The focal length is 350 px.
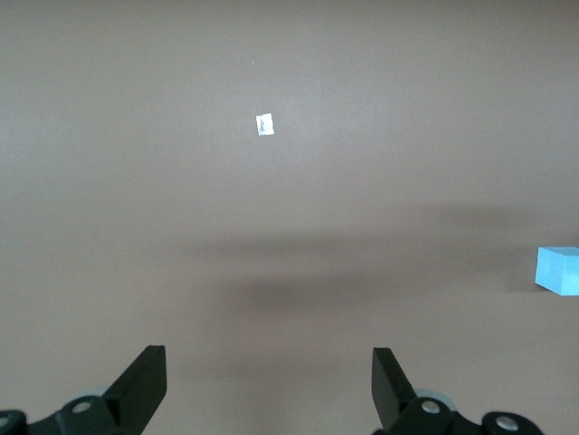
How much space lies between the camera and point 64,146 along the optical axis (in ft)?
1.806

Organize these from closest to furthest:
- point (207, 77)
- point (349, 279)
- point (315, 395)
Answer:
point (207, 77), point (349, 279), point (315, 395)

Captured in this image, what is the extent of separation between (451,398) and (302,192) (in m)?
0.452

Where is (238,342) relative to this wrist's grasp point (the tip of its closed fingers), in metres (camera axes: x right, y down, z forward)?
(-0.083, 0.145, 0.438)

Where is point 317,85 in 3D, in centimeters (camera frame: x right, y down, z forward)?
(3.7, -20.5, 52.9)

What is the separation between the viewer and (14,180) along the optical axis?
0.561 m

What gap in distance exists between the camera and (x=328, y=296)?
1.928 feet

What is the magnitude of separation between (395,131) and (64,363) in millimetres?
689

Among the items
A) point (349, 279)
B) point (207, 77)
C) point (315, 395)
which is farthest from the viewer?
point (315, 395)

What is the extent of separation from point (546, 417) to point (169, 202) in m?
0.756

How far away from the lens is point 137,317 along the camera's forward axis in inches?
23.55

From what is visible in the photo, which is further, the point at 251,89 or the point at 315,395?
the point at 315,395

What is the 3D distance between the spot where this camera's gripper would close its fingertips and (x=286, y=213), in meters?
0.407

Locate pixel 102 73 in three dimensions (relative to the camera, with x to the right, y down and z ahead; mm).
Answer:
(-289, -225, 530)

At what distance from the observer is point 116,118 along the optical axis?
1.777 ft

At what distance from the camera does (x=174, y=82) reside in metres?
0.531

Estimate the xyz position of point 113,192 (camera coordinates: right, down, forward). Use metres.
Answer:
(-0.288, -0.046, 0.562)

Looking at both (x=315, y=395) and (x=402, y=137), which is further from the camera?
(x=315, y=395)

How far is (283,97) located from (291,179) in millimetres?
126

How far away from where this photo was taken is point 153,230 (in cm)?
57.2

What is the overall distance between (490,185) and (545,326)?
267 millimetres

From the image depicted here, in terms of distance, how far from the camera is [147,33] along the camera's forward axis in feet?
1.703

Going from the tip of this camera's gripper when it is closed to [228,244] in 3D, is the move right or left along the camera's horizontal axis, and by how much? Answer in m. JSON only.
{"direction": "left", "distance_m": 0.094}

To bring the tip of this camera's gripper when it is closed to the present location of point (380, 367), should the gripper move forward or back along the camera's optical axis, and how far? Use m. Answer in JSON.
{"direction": "back", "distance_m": 0.032}

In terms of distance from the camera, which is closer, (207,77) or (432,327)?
(207,77)

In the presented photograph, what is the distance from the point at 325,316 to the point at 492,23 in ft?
1.697

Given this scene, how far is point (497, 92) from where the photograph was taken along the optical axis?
20.73 inches
